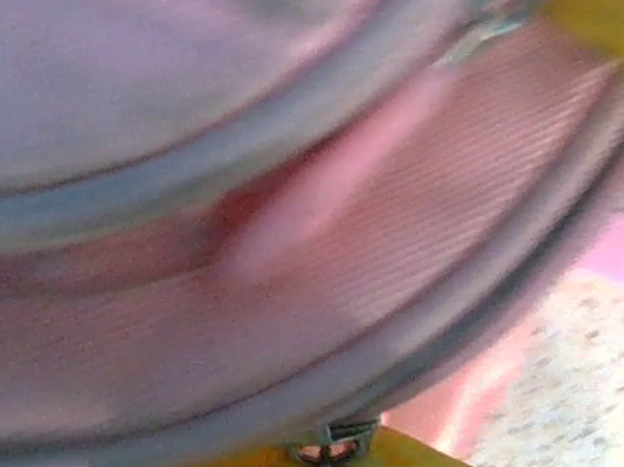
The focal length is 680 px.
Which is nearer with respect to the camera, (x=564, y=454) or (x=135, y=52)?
(x=135, y=52)

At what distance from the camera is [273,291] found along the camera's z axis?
79 millimetres

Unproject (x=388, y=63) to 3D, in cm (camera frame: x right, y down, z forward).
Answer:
(0.9, -2.0, 7.7)

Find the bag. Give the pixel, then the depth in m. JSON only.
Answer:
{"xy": [108, 61], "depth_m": 0.069}

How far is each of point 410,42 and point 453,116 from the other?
0.038 ft

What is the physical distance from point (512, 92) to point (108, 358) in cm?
5.8

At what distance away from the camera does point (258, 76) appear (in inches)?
2.84

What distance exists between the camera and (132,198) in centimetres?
7.3

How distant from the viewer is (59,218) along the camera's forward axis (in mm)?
72

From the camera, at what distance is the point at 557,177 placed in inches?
3.20

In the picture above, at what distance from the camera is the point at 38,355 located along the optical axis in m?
0.08

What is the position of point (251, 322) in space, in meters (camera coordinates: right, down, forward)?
(-0.007, 0.010, 0.078)

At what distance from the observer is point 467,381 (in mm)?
209

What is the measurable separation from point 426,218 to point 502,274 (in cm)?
1.2

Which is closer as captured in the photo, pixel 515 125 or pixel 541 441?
pixel 515 125

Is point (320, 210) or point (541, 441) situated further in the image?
point (541, 441)

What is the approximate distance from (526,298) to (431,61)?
0.104 feet

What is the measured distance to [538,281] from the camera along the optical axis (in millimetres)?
85
